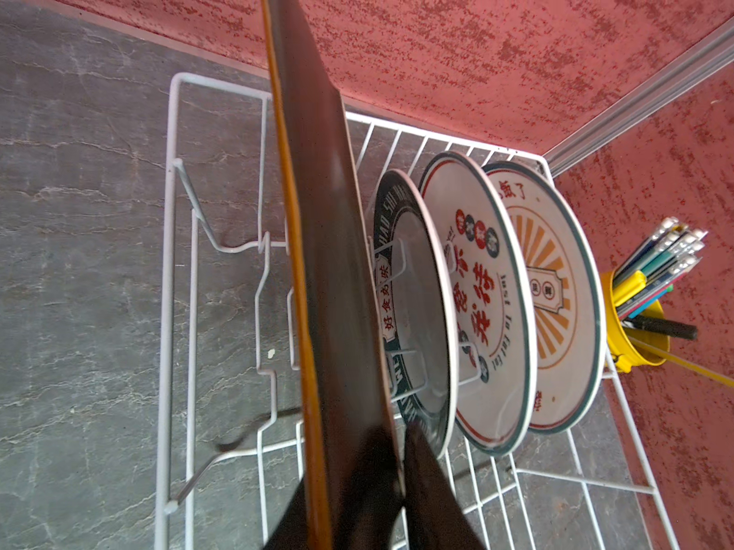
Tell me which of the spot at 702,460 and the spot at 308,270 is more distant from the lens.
The spot at 702,460
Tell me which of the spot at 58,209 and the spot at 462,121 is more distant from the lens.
The spot at 462,121
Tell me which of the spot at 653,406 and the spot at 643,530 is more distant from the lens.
The spot at 653,406
